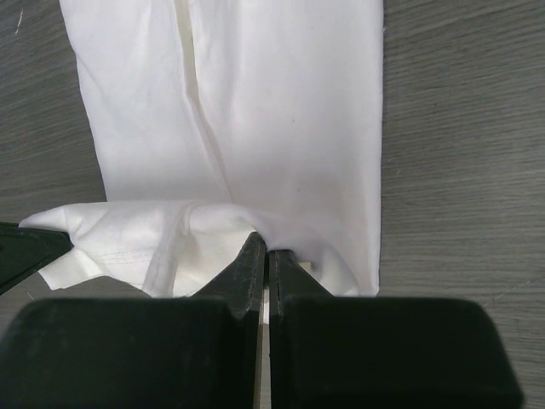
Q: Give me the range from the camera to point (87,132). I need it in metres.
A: ~0.288 m
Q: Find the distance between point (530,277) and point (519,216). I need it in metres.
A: ~0.036 m
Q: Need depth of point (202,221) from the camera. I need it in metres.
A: ~0.163 m
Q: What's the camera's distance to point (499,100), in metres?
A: ~0.173 m
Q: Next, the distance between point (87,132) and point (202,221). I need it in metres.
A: ~0.192 m
